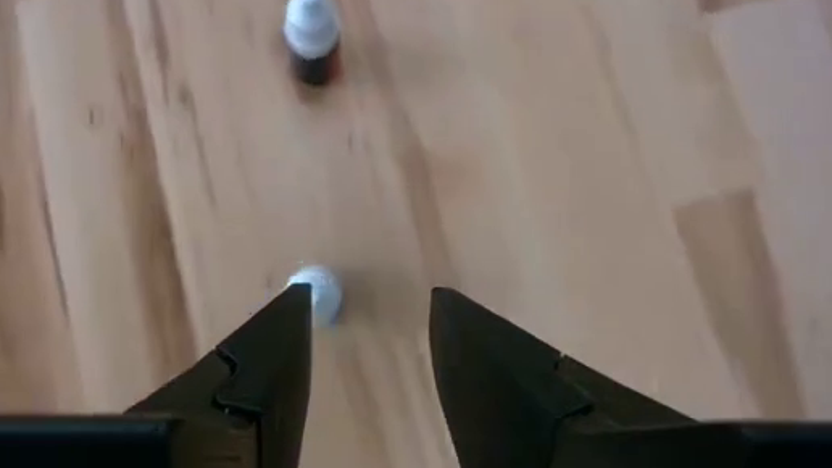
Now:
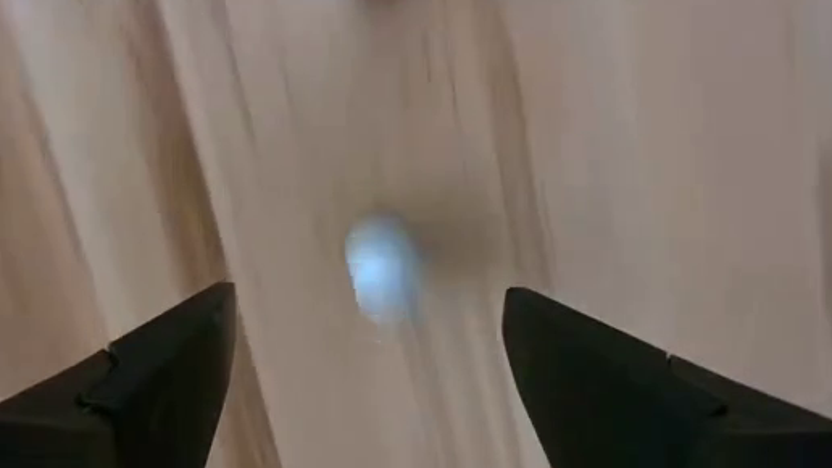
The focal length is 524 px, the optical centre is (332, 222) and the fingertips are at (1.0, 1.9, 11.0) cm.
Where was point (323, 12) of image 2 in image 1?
[273, 121]
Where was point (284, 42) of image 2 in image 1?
[241, 139]
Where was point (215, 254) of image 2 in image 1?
[180, 307]
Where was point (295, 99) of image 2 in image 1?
[250, 181]
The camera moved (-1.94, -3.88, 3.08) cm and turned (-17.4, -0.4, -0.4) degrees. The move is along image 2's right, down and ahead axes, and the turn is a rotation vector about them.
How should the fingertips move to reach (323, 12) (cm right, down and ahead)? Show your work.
In image 1: (273, 121)
Lens distortion: small
Corrected for the turn = (273, 121) rotated by (17.4, 0.4, 0.4) degrees = (272, -61)
Disparity in y = -61 - 12 = -73 px
Pixels from centre = -61 - 222 = -283 px
Depth = (focal length × move down - pixels from centre × move ahead) / disparity = (524 × (-3.88) - (-283) × 3.08) / (-73) = (-2033.12 - (-871.64)) / (-73) = -1161.48 / (-73) = 15.9 cm
Right of the camera = (x - centre x) × depth / focal length = (323 - 332) × 15.9 / 524 = -0.3 cm
Down from the camera = (y - centre y) × depth / focal length = (12 - 222) × 15.9 / 524 = -6.4 cm
Offset = (right, down, depth) - fingertips = (-0.3, -6.4, 15.9) - (1.0, 1.9, 11.0) = (-1.3, -8.3, 4.9) cm
Between the fingers? no
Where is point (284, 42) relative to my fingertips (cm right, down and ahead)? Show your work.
In image 1: (241, 139)
Lens distortion: small
Corrected for the turn = (241, 139) rotated by (17.4, 0.4, 0.4) degrees = (237, -39)
Disparity in y = -39 - 42 = -81 px
Pixels from centre = -39 - 222 = -261 px
Depth = (focal length × move down - pixels from centre × move ahead) / disparity = (524 × (-3.88) - (-261) × 3.08) / (-81) = (-2033.12 - (-803.88)) / (-81) = -1229.24 / (-81) = 15.2 cm
Right of the camera = (x - centre x) × depth / focal length = (284 - 332) × 15.2 / 524 = -1.4 cm
Down from the camera = (y - centre y) × depth / focal length = (42 - 222) × 15.2 / 524 = -5.2 cm
Offset = (right, down, depth) - fingertips = (-1.4, -5.2, 15.2) - (1.0, 1.9, 11.0) = (-2.4, -7.1, 4.2) cm
Between the fingers? no
